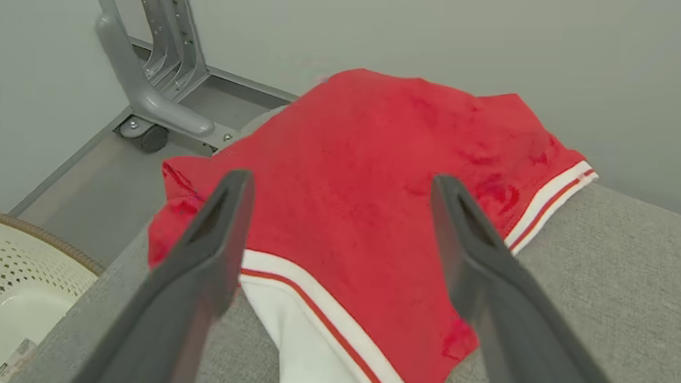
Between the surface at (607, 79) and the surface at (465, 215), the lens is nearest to the surface at (465, 215).
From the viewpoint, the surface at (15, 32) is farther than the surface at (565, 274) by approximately 11.5 inches.
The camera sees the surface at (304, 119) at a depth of 9.2 inches.
